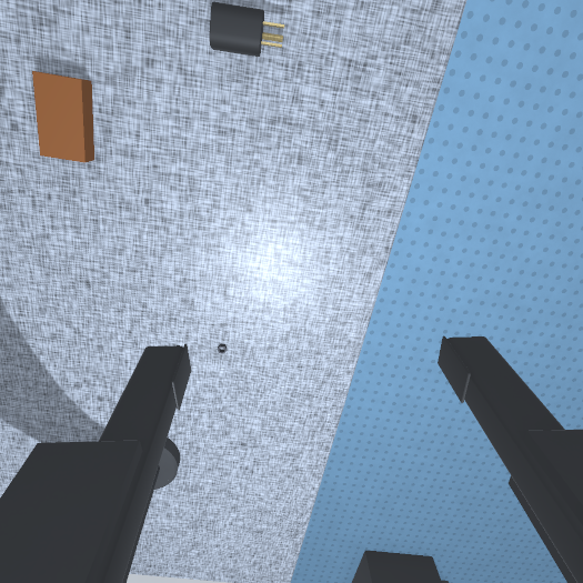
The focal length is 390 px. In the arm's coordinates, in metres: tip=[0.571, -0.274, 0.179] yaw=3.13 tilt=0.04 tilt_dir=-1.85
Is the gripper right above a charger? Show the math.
Charger: pixel (240, 29)
Where the gripper would land: (285, 193)
Error right in the image ≈ -0.030 m
Error up in the image ≈ 0.127 m
Image right, in the arm's axes = (cos(yaw), sin(yaw)) = (cos(3.13), sin(3.13)) = (-1.000, 0.012)
Image up, in the arm's axes = (-sin(yaw), cos(yaw)) = (-0.012, -1.000)
Move = error right × image right + error up × image up = -0.030 × (-1.000, 0.012) + 0.127 × (-0.012, -1.000) = (0.028, -0.127) m
Target = tip + move = (0.571, -0.274) + (0.028, -0.127) = (0.599, -0.401) m
Length of the move = √(0.028² + (-0.127)²) = 0.130 m
Lined up (within 0.02 m)? 0.130 ≥ 0.02, so no
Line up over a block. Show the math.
Block: pixel (64, 117)
Where the gripper would land: (285, 193)
Error right in the image ≈ -0.180 m
Error up in the image ≈ 0.073 m
Image right, in the arm's axes = (cos(yaw), sin(yaw)) = (cos(3.13), sin(3.13)) = (-1.000, 0.012)
Image up, in the arm's axes = (-sin(yaw), cos(yaw)) = (-0.012, -1.000)
Move = error right × image right + error up × image up = -0.180 × (-1.000, 0.012) + 0.073 × (-0.012, -1.000) = (0.179, -0.075) m
Target = tip + move = (0.571, -0.274) + (0.179, -0.075) = (0.750, -0.349) m
Length of the move = √(0.179² + (-0.075)²) = 0.194 m
Lined up before moving (within 0.02 m)? 0.194 ≥ 0.02, so no
